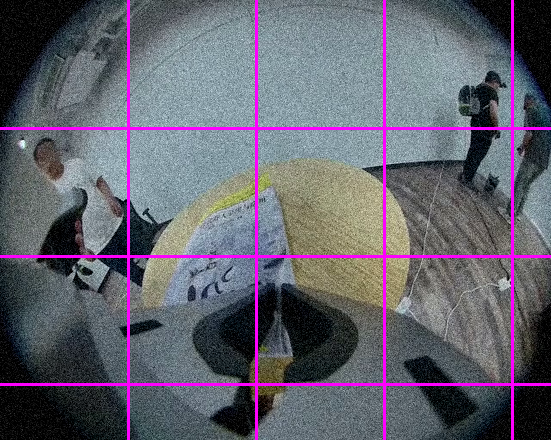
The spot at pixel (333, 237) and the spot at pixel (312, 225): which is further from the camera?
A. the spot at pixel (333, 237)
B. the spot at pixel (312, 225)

B. the spot at pixel (312, 225)

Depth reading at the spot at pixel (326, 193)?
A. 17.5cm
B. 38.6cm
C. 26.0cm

C. 26.0cm

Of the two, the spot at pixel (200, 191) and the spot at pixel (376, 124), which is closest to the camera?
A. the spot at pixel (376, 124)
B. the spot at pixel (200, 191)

A. the spot at pixel (376, 124)

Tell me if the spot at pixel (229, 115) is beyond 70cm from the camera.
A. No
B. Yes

B. Yes

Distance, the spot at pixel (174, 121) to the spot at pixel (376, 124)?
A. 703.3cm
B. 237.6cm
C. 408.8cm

B. 237.6cm

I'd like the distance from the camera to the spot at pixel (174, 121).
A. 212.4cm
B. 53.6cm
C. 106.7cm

C. 106.7cm

